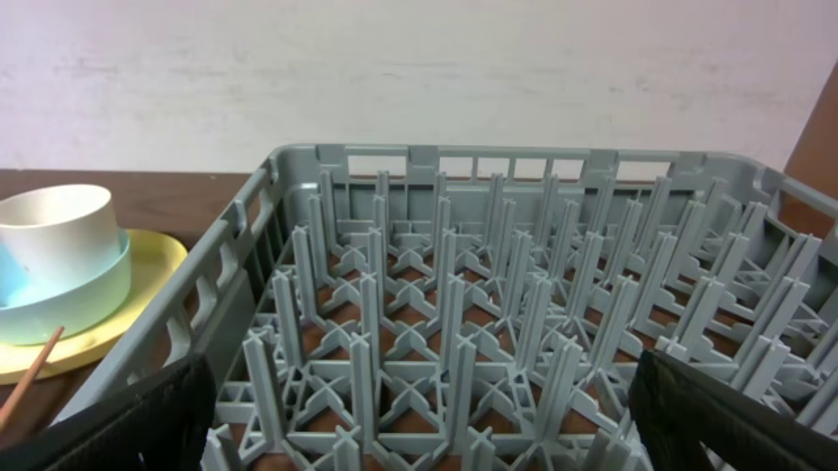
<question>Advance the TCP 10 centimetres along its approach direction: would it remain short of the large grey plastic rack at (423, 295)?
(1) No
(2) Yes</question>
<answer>2</answer>
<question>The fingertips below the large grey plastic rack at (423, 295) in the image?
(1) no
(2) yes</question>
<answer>2</answer>
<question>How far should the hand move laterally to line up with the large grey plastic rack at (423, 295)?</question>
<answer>Right by 0.5 centimetres.</answer>
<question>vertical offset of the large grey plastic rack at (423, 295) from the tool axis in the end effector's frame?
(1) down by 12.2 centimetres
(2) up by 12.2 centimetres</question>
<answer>1</answer>
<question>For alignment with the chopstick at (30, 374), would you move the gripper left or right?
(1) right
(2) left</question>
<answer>2</answer>
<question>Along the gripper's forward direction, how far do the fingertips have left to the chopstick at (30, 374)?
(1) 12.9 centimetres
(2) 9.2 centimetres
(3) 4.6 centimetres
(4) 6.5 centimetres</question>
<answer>1</answer>
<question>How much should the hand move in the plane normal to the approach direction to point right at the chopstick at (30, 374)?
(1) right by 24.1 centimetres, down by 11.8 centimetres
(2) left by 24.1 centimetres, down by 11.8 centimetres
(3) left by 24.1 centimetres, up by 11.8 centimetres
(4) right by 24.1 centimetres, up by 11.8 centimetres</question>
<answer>2</answer>
